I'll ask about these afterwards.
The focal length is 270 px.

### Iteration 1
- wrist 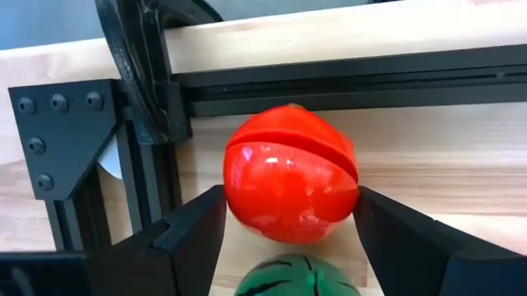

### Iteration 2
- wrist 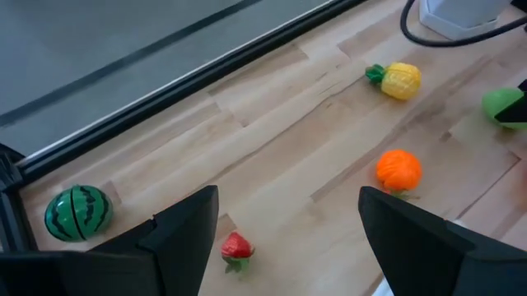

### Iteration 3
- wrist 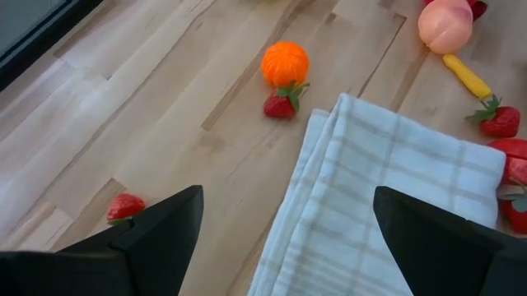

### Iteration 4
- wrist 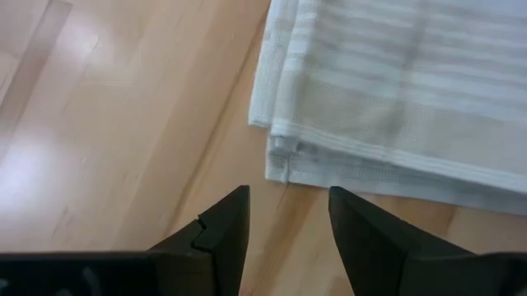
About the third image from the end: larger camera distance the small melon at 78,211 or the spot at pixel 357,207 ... the spot at pixel 357,207

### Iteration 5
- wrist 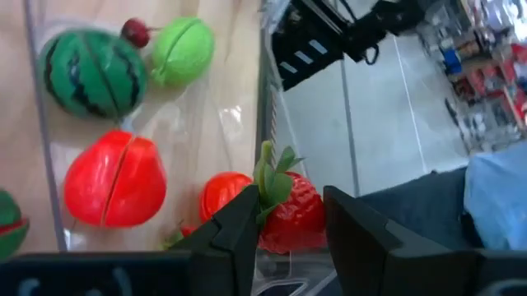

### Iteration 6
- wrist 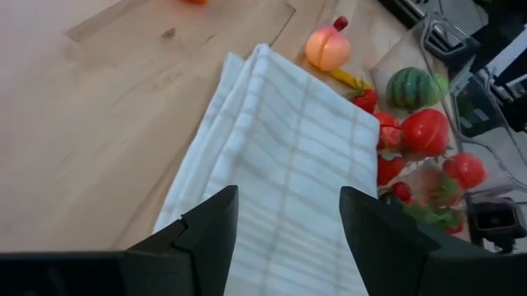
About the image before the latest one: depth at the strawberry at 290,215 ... 4 inches
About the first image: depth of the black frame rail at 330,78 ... 4 inches
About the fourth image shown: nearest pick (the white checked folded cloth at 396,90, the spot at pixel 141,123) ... the white checked folded cloth at 396,90
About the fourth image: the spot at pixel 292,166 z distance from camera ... 6 inches
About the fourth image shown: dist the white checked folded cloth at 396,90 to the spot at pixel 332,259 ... 4 inches
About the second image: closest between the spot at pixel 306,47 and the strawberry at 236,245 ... the strawberry at 236,245
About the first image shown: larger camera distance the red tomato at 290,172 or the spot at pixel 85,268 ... the red tomato at 290,172
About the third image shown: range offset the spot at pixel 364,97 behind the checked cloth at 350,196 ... 3 inches
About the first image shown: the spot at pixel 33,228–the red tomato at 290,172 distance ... 8 inches
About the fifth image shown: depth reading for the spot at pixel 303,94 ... 84 inches
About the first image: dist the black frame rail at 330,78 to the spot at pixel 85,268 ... 4 inches
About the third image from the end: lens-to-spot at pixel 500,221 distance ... 5 inches
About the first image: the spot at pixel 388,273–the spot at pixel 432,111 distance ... 3 inches
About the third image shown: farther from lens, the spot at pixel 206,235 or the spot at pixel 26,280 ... the spot at pixel 206,235
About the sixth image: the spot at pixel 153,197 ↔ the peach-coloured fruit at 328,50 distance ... 10 inches
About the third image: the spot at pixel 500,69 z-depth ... 12 inches
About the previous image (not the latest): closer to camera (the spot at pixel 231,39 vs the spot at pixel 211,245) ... the spot at pixel 211,245
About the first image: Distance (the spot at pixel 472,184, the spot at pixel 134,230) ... 7 inches
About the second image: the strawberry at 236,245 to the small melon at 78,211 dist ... 7 inches
